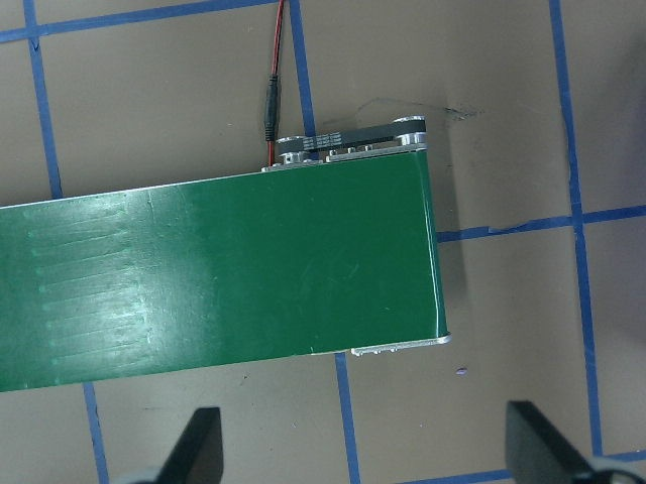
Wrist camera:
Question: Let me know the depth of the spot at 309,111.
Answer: The depth of the spot at 309,111 is 42.8 centimetres.

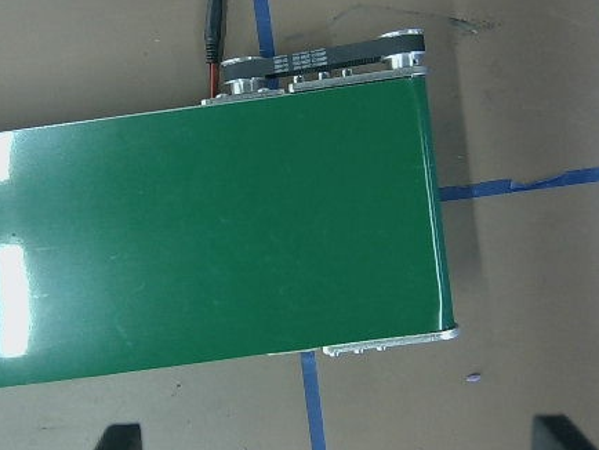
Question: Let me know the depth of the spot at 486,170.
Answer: The depth of the spot at 486,170 is 43.7 centimetres.

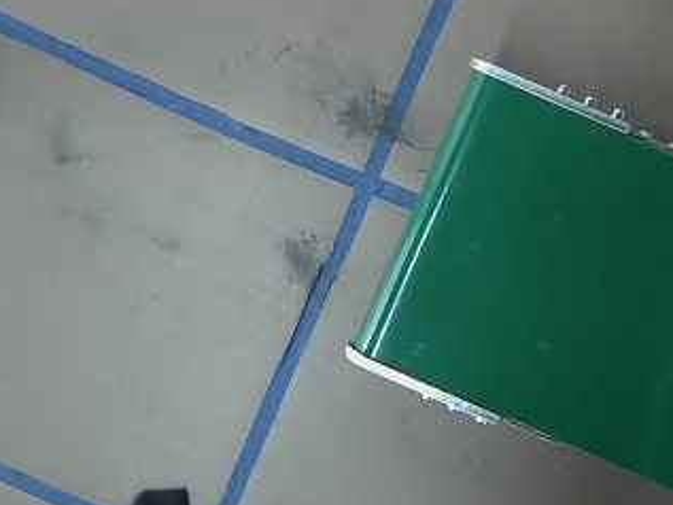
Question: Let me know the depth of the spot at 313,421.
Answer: The depth of the spot at 313,421 is 57.0 centimetres.

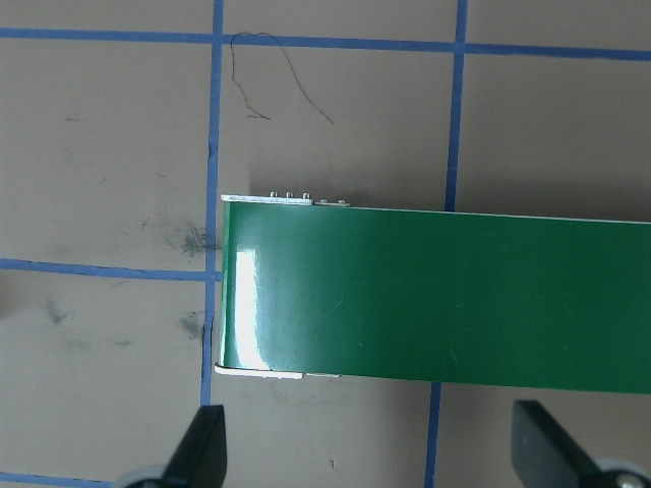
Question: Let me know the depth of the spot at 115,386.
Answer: The depth of the spot at 115,386 is 50.3 centimetres.

